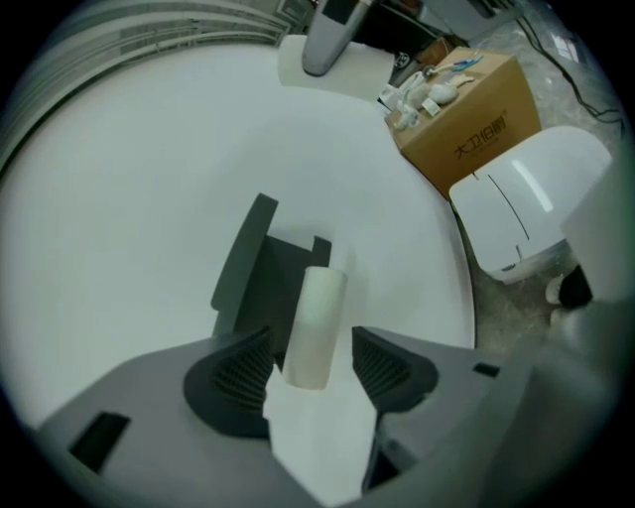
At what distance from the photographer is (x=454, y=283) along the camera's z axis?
46.5 centimetres

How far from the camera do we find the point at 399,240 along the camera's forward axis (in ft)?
1.153

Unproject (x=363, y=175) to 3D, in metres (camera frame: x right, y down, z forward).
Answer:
(0.126, -0.216, 0.372)

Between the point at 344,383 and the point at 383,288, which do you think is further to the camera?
the point at 383,288

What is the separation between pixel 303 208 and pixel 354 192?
148 millimetres

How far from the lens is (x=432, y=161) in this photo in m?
0.545

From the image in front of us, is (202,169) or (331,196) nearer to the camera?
(202,169)

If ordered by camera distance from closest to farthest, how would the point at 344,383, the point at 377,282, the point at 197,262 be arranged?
the point at 197,262 → the point at 344,383 → the point at 377,282

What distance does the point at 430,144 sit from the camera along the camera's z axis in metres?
0.487

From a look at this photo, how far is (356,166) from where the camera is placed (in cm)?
37.2

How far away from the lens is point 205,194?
0.626 feet

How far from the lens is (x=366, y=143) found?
455mm

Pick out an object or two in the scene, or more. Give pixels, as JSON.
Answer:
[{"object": "thin roll", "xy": [316, 326]}, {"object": "holder", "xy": [260, 275]}, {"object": "loose sheet", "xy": [319, 438]}]

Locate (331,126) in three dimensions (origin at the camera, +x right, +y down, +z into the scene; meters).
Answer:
(0.046, -0.415, 0.399)

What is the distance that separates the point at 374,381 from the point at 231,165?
1.098ft

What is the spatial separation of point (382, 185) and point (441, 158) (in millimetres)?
478

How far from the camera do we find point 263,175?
243mm

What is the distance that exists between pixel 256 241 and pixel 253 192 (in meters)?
0.149
